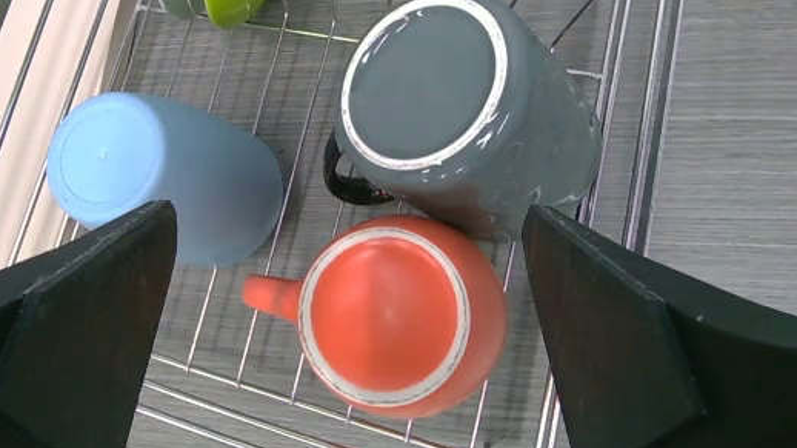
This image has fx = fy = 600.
Q: Which has fewer pixel columns between it and the image's left edge: the blue cup near (128, 150) or the orange handled mug near (397, 308)?
A: The blue cup.
Q: Going to the orange handled mug near (397, 308) after the blue cup near (128, 150), would the gripper head left or right?
A: Right.
Q: A scan reads the image's pixels row by row starting from the top. Which does it reach first, the blue cup near (128, 150) or the orange handled mug near (397, 308)?
A: The blue cup.
